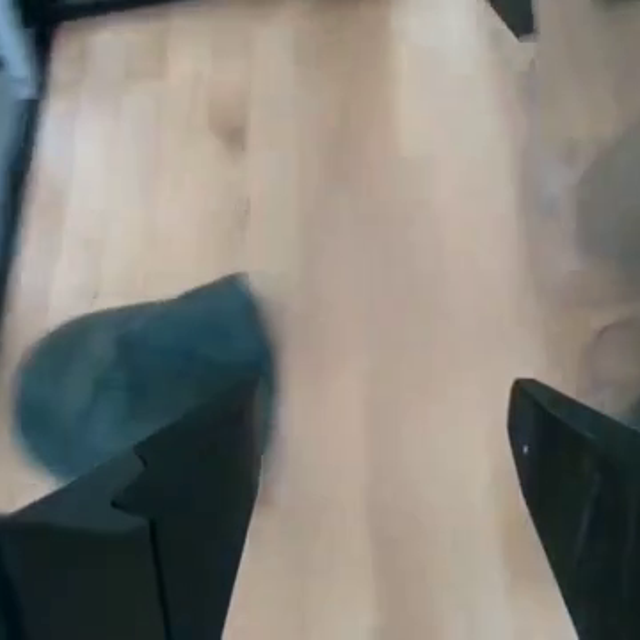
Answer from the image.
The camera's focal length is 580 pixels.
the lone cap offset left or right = left by 15 centimetres
